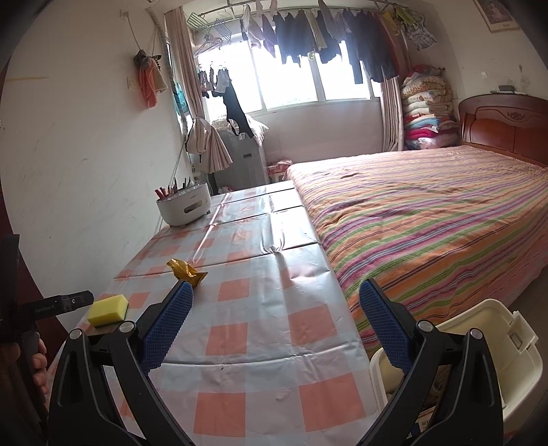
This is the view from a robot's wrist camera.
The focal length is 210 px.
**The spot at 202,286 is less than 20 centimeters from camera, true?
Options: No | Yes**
No

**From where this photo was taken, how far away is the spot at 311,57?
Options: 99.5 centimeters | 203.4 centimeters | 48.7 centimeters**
203.4 centimeters

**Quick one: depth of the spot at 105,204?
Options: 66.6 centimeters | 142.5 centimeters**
66.6 centimeters

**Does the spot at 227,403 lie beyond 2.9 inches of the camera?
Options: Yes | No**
Yes

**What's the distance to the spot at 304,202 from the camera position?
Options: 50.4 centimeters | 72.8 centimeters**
72.8 centimeters

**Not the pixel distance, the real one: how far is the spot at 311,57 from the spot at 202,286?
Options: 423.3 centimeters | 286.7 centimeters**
286.7 centimeters

